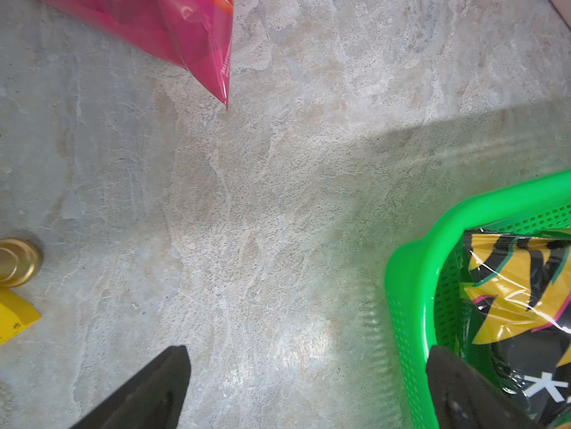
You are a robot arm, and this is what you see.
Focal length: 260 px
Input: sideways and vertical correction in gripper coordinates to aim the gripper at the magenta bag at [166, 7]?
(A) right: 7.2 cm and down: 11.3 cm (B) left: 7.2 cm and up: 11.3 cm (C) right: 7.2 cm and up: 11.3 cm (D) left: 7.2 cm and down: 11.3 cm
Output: B
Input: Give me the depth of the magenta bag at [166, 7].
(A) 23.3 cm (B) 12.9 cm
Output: B
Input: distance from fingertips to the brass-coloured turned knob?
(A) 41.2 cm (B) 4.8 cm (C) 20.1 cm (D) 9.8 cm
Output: C
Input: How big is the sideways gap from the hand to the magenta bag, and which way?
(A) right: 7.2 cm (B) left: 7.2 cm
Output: B
